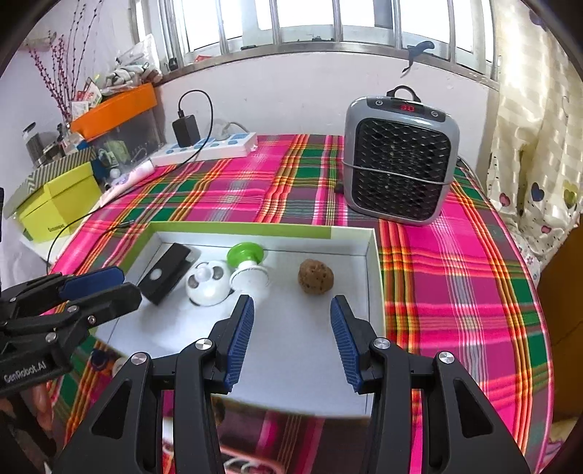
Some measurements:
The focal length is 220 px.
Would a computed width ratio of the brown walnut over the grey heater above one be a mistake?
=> Yes.
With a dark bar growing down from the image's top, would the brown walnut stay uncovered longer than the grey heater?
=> Yes.
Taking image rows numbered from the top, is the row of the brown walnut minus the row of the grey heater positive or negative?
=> Positive.
